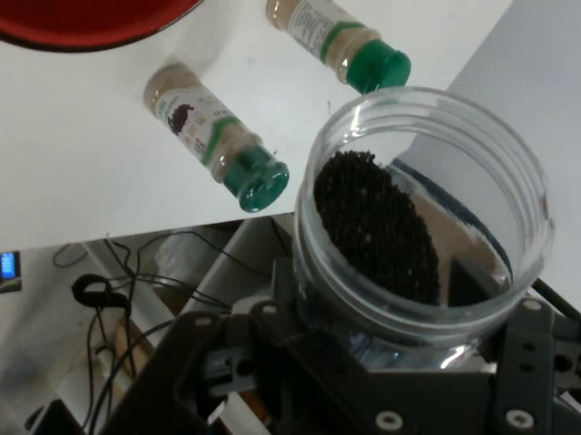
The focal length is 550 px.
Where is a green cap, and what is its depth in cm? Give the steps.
Location: (257, 178)
Opposite edges: (236, 159), (275, 198)
Size in the image = √((275 − 236)² + (198 − 159)²) = 55 px
Physical size ≈ 3.4 cm
Distance from the camera = focal length × physical size / size in the image = 550 × 3.4 / 55 = 34.0 cm
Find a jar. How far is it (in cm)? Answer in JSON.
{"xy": [351, 49], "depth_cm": 34.0}
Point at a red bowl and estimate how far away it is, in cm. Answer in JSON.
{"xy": [41, 24], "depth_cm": 20.5}
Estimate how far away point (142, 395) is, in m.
0.11
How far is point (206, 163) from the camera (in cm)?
33.1
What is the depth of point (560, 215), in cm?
97.9
